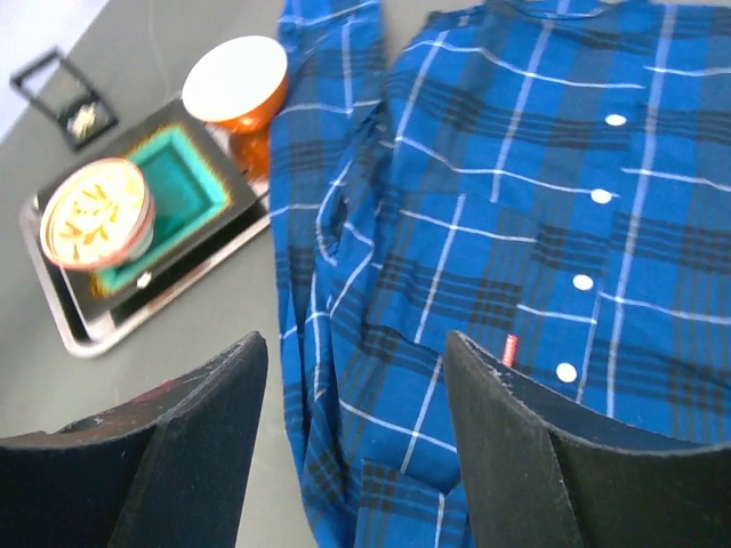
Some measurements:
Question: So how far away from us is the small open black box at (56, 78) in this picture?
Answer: 66.2 centimetres

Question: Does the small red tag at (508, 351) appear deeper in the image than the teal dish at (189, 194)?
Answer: No

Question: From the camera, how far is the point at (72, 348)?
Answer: 43.8 centimetres

